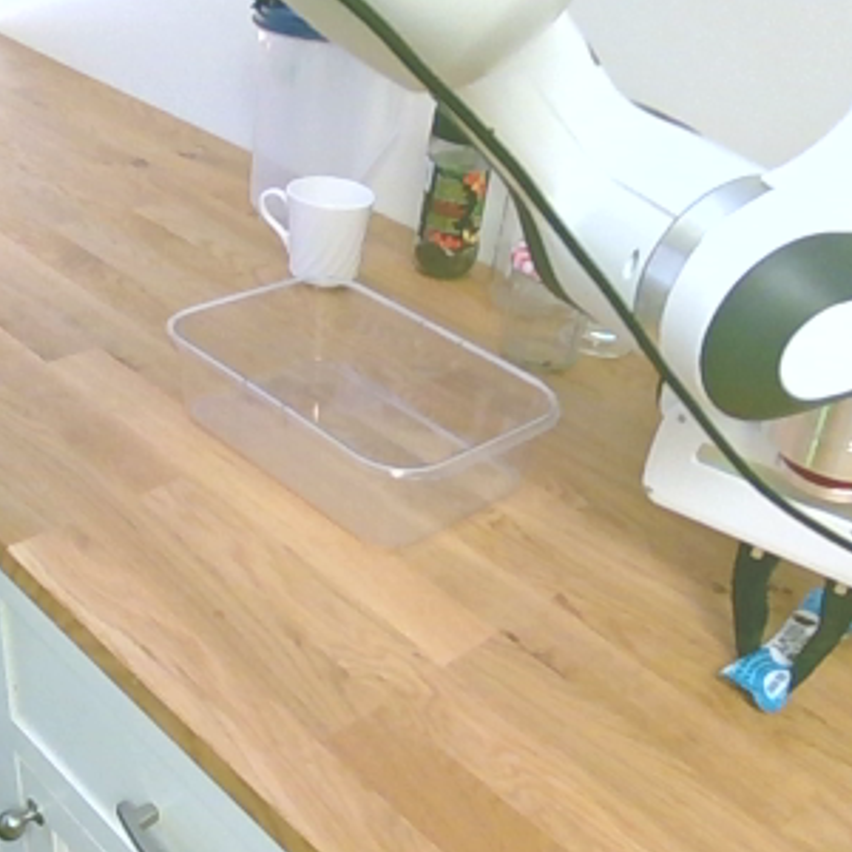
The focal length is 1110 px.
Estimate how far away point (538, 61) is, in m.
0.448
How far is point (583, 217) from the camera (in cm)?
50.1
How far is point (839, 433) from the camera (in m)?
0.521
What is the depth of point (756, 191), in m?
0.445
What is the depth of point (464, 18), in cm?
30.9
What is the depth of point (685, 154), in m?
0.481
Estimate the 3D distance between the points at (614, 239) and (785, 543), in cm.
21.7
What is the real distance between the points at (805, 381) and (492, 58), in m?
0.200
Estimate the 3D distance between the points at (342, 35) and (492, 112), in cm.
14.2
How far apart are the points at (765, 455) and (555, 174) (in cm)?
19.7
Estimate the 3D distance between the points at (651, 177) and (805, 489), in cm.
19.8
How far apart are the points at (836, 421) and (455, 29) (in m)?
0.301
